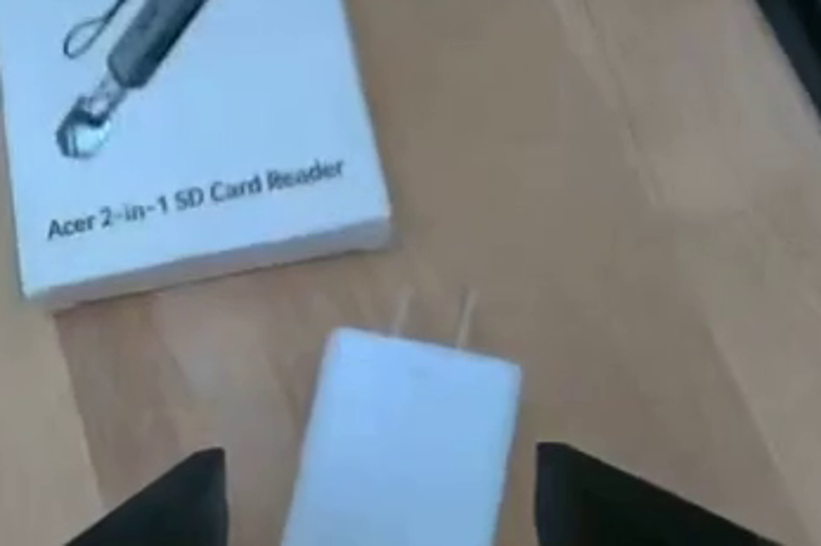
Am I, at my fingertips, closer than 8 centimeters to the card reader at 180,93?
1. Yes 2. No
2.
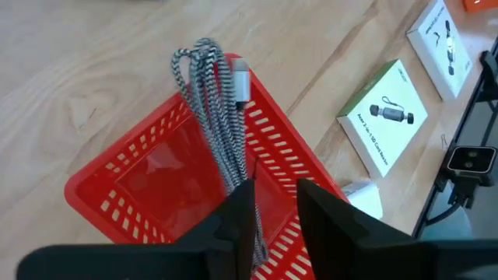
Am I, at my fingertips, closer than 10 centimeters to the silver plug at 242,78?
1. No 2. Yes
2.
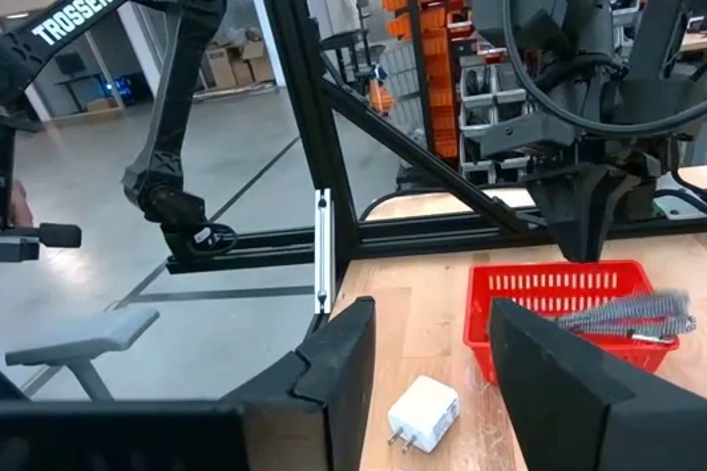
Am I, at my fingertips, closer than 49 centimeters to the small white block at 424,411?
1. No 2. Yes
2.
